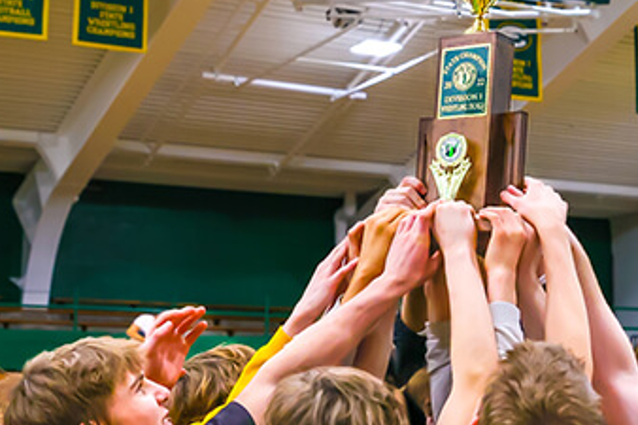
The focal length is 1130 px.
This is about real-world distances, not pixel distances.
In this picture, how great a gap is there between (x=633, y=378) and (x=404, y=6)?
10524 millimetres

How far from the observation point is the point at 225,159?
16.8m

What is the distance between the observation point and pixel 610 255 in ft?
69.2

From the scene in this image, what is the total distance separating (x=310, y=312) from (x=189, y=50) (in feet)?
38.7

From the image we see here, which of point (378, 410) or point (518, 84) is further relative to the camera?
point (518, 84)

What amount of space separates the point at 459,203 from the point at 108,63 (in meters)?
11.8

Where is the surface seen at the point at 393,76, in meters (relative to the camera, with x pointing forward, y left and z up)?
(15.18, -1.00, 1.83)

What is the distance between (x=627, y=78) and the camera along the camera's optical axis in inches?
644

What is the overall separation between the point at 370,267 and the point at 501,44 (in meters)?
0.61

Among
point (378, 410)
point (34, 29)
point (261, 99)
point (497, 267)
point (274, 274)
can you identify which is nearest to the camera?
point (378, 410)

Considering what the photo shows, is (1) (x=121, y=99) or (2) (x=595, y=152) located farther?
(2) (x=595, y=152)

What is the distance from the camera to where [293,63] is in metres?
14.8

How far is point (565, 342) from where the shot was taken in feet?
7.48

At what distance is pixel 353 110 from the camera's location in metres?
16.0

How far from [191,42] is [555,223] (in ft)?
39.2

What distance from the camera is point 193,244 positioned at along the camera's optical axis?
60.8 ft

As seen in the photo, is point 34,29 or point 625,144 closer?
point 34,29

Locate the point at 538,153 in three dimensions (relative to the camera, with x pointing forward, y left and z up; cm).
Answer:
(1766, -344, 92)

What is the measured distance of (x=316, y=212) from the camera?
19.4 metres

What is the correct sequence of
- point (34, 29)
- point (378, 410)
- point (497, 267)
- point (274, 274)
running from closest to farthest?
point (378, 410) < point (497, 267) < point (34, 29) < point (274, 274)

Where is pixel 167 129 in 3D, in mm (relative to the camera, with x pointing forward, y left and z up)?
(15965, 2143, 1172)

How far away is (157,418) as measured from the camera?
2231 mm

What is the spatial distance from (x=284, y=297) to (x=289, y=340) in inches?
645
